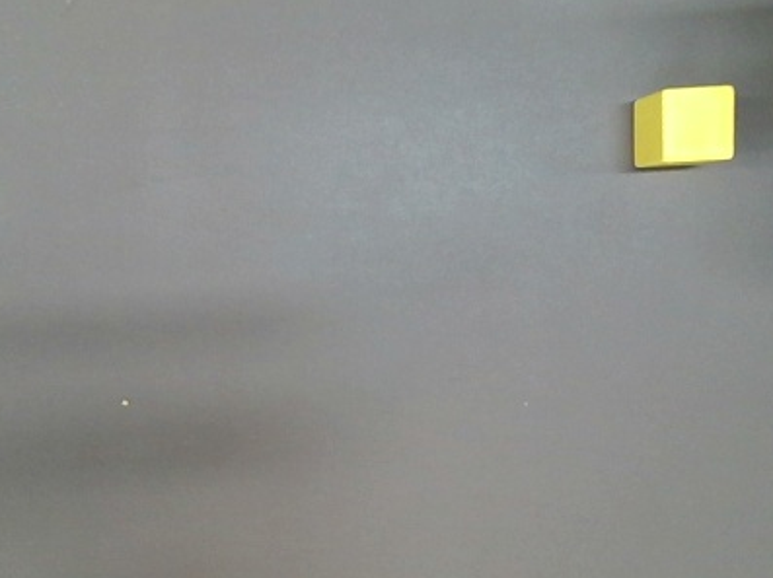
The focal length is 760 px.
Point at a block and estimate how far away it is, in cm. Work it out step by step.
Position in the image: (686, 125)
Edges: (682, 89), (687, 165)
Size in the image = sqrt((687 - 682)^2 + (165 - 89)^2) = 76 px
Actual size ≈ 5.1 cm
Distance from the camera = focal length * actual size / size in the image = 760 * 5.1 / 76 = 51.0 cm
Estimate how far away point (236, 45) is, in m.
0.549
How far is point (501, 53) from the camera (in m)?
0.549
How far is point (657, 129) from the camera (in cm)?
52.2
